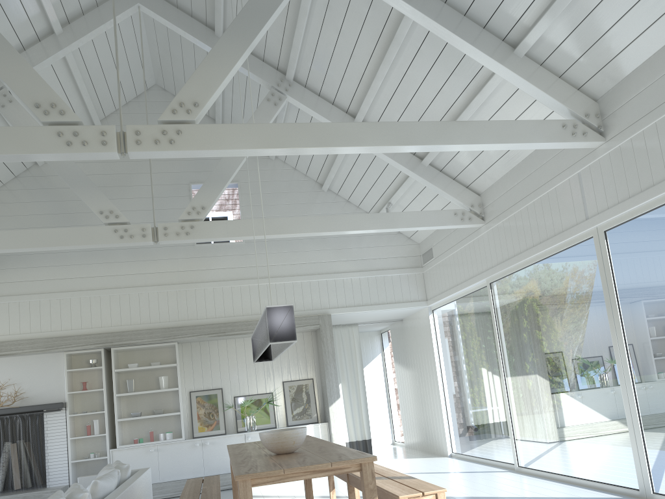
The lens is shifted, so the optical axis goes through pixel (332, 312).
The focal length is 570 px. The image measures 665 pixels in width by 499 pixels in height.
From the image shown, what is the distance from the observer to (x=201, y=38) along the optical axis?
6.88 meters

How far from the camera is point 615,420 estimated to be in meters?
5.21

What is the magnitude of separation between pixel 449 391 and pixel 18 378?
634cm

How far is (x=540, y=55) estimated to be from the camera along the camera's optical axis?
493cm

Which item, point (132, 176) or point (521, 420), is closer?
point (521, 420)

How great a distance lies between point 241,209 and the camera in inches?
355

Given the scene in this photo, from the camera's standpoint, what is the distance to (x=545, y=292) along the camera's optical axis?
6.13 meters

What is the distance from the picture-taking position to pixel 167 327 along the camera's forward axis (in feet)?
27.8

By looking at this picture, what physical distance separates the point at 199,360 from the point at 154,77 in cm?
445

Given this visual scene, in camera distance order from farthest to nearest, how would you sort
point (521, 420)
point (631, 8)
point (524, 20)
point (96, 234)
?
point (521, 420)
point (96, 234)
point (524, 20)
point (631, 8)

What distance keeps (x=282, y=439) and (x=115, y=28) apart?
11.1ft

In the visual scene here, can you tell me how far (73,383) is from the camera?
27.9ft

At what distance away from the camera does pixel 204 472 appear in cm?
833

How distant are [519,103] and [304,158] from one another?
13.0ft

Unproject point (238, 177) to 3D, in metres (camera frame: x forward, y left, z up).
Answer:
(9.08, 1.49, 2.13)

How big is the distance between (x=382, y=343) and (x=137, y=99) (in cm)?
664

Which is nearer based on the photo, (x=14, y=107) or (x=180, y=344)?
(x=14, y=107)

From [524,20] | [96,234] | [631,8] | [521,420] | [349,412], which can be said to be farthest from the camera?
[349,412]

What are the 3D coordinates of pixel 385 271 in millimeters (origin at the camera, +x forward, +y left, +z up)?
(9296, -859, 656)

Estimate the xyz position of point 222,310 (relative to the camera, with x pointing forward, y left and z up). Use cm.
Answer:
(870, 167, 3)

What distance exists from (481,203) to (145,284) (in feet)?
16.2

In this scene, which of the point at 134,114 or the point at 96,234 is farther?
the point at 134,114

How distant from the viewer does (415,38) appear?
5463 mm
